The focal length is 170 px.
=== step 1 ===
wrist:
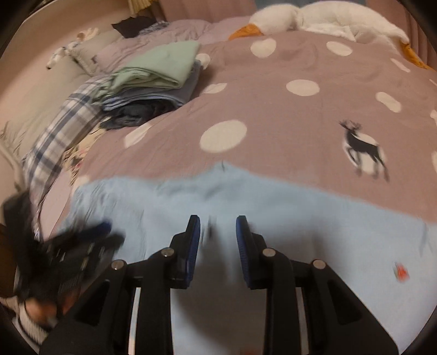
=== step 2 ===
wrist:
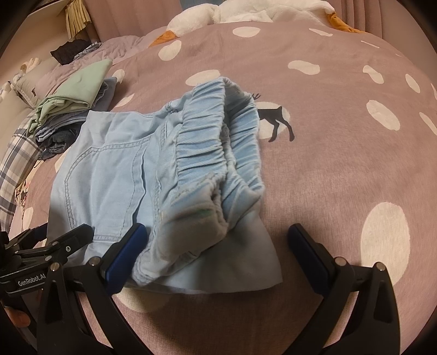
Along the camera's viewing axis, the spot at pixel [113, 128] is 16cm out.
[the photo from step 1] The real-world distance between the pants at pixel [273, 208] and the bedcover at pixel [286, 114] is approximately 16cm.
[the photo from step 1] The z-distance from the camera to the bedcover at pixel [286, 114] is 23cm.
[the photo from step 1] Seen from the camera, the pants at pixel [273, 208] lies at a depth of 15cm.
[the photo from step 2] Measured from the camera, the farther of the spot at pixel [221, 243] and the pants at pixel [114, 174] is the pants at pixel [114, 174].
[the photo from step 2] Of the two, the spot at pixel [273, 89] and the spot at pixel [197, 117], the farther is the spot at pixel [273, 89].
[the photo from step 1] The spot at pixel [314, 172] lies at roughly 17cm from the camera.
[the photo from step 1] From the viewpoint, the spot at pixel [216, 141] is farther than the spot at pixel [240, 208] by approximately 8cm.
